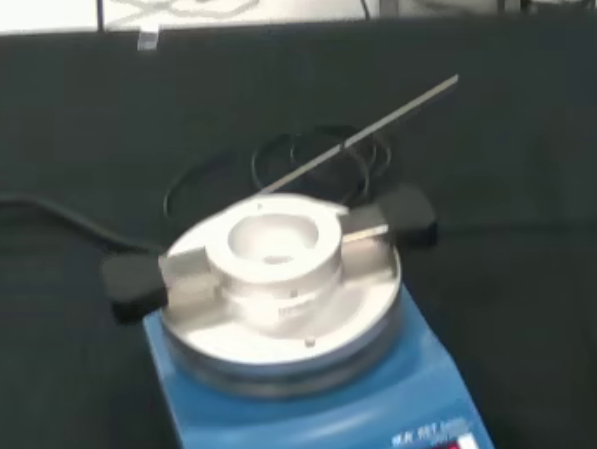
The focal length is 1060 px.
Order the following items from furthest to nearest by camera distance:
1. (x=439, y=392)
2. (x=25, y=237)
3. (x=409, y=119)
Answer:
(x=409, y=119), (x=25, y=237), (x=439, y=392)

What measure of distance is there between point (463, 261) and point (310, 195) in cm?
14.4

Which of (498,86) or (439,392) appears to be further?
(498,86)

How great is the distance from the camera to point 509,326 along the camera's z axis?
2.319 feet

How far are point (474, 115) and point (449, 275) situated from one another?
213mm

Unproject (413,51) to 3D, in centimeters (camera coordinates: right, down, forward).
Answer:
(10.8, -16.2, 100.7)

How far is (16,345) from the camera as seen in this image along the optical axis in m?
0.732

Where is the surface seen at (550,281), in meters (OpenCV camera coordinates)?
(0.178, 0.040, 0.740)

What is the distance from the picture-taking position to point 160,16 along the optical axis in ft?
8.894

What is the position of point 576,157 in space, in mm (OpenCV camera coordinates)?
(226, -55, 855)

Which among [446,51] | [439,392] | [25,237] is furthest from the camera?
[446,51]

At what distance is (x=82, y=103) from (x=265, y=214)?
39.7 cm

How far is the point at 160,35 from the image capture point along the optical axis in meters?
1.063

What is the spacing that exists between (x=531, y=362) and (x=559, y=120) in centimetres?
29.2

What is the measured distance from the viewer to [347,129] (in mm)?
911

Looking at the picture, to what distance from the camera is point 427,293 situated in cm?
73.9

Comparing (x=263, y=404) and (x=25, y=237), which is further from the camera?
(x=25, y=237)

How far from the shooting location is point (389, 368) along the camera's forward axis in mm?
598

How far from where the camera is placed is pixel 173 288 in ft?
1.971

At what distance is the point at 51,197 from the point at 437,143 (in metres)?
0.312

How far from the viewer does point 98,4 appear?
8.063ft

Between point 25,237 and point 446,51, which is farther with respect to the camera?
point 446,51

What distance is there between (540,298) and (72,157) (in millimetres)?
409
